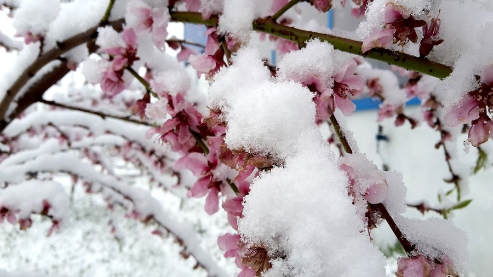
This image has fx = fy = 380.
closest to lens, the cluster of pink flowers near 402,30 or the pink blossom near 347,87 ... cluster of pink flowers
